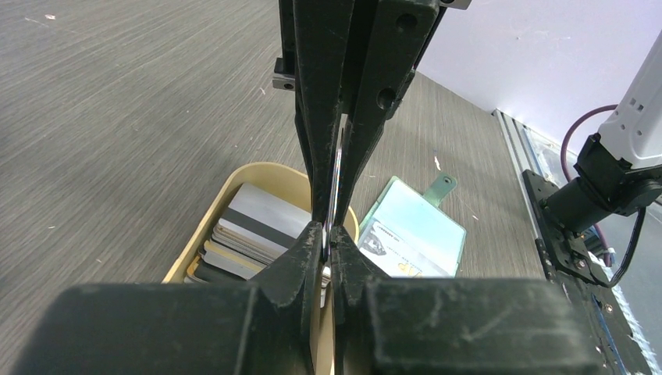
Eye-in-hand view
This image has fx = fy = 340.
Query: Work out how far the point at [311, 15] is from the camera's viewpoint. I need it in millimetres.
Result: about 124 millimetres
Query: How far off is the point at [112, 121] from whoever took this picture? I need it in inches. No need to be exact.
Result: about 11 inches
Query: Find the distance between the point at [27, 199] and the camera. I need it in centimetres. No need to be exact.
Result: about 21 centimetres
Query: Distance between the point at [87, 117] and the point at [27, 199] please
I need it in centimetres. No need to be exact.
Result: about 9 centimetres
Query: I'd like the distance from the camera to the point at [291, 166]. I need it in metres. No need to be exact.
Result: about 0.33 metres
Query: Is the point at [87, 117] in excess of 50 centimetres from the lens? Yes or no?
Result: no
